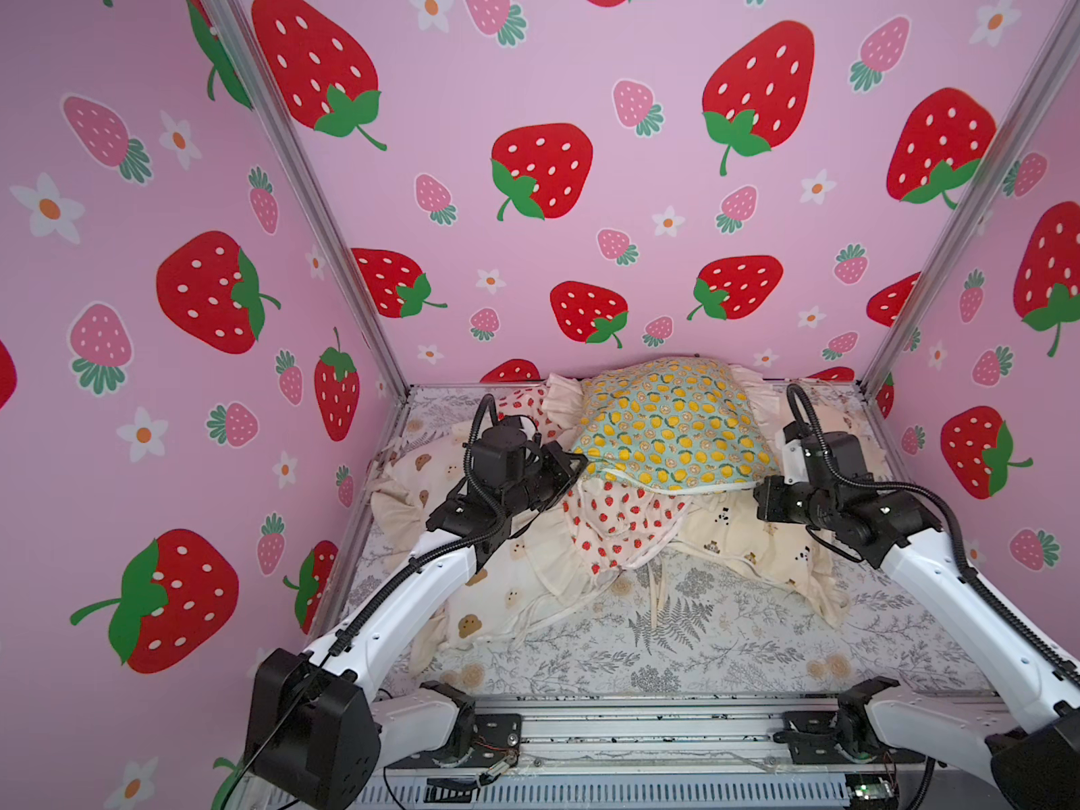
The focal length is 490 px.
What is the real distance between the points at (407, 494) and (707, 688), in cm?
67.4
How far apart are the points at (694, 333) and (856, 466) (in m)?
0.653
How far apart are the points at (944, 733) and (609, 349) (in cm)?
92.8
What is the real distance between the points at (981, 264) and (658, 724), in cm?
100.2
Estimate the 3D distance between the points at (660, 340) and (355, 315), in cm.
68.6
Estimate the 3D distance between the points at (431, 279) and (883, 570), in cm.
98.6
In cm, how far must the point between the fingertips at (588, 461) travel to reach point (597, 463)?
1.4
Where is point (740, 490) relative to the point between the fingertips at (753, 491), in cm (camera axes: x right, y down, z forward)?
-2.0, -0.2, 0.4
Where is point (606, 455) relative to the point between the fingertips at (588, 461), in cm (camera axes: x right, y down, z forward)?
2.8, -0.9, 1.0
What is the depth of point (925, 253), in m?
1.006
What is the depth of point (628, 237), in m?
0.992
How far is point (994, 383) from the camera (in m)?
0.872
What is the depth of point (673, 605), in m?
0.893
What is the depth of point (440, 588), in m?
0.520
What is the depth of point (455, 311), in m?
1.117
